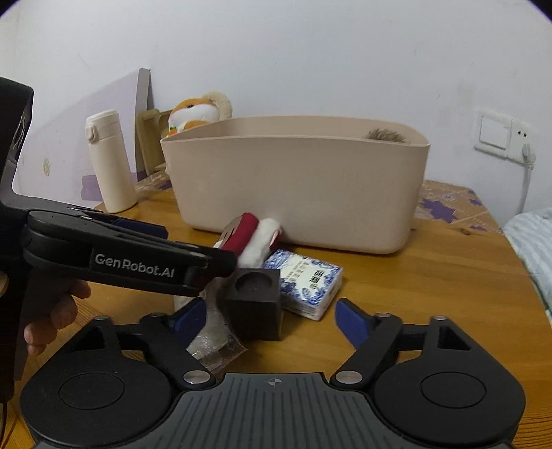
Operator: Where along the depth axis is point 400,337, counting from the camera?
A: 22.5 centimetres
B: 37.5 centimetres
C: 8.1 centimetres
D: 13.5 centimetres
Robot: C
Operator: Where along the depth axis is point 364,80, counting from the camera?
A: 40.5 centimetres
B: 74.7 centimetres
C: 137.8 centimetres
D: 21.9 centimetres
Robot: A
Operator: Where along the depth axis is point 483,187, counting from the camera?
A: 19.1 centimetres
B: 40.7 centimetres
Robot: B
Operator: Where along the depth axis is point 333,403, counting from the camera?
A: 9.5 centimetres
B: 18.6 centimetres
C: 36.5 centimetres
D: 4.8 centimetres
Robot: D
